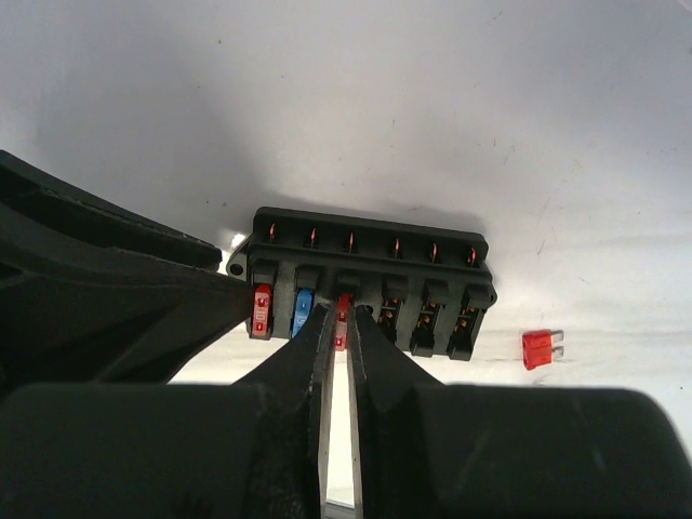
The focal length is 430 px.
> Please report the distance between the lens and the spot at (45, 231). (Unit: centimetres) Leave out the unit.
8
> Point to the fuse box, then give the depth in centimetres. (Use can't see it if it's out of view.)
(368, 283), 15 centimetres
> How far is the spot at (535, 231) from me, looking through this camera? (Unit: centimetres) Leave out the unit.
17
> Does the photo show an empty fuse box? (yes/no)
No.
